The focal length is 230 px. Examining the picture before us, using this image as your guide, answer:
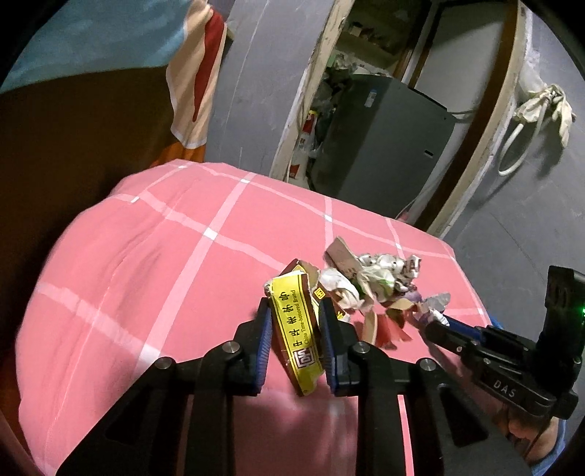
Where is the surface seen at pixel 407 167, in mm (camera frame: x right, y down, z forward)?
(591, -412, 1002)

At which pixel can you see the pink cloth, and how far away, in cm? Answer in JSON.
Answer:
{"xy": [154, 279], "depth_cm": 11.4}

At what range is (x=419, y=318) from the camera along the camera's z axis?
17.0 cm

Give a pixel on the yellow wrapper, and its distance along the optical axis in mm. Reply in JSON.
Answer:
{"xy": [298, 329], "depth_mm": 106}

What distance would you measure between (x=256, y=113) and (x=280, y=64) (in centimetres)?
15.0

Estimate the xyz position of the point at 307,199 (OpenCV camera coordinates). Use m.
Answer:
(0.017, -0.058, 0.272)

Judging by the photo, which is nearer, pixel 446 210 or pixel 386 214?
pixel 446 210

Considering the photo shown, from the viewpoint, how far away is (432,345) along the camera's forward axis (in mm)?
159

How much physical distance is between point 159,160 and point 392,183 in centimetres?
107.8

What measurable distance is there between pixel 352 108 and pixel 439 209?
2.253 ft

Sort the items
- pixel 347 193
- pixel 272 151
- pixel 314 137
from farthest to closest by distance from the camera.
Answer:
pixel 314 137
pixel 347 193
pixel 272 151

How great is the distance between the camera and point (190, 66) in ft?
0.742

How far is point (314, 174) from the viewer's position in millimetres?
1450

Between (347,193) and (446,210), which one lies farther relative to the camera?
(347,193)

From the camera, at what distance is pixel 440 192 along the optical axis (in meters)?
0.805

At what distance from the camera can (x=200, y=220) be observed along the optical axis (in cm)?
16.7

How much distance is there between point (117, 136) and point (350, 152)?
1.033 m

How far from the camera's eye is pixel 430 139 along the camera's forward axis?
0.902 meters

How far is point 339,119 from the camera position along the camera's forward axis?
1155 millimetres
